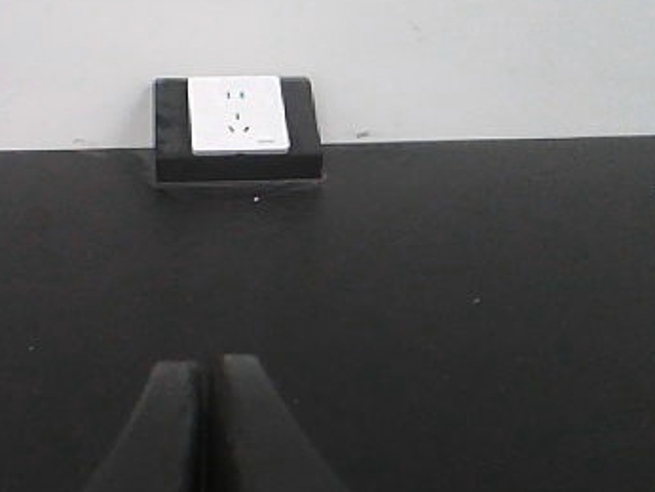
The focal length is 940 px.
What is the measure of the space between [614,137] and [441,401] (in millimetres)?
509

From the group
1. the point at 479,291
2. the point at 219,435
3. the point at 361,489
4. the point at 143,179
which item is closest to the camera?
the point at 219,435

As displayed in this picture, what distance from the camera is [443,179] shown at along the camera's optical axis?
32.89 inches

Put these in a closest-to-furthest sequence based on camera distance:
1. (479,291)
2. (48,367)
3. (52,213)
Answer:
1. (48,367)
2. (479,291)
3. (52,213)

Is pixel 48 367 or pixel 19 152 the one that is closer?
pixel 48 367

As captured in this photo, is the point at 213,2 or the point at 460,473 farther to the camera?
the point at 213,2

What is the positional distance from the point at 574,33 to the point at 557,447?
1.666 feet

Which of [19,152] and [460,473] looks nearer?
[460,473]

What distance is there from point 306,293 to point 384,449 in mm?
165

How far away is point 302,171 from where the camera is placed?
81.2 cm

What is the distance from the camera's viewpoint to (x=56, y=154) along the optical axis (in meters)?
0.839

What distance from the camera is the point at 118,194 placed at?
76.5cm

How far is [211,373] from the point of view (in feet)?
0.363

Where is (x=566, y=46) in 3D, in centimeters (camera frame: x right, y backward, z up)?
(22.2, -90.9, 18.8)

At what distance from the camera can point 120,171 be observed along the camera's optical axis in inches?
31.82

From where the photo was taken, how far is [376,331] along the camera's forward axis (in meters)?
0.602

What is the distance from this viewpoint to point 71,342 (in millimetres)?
562

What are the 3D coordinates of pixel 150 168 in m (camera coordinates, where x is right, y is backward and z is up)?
(-0.156, -0.819, 0.069)

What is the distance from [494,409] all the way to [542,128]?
46.9cm

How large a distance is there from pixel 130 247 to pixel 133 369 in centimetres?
15.9

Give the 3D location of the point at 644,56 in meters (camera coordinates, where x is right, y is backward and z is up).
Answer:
(0.297, -0.928, 0.181)

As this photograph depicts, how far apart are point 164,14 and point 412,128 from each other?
264 millimetres

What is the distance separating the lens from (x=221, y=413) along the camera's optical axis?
0.104 m
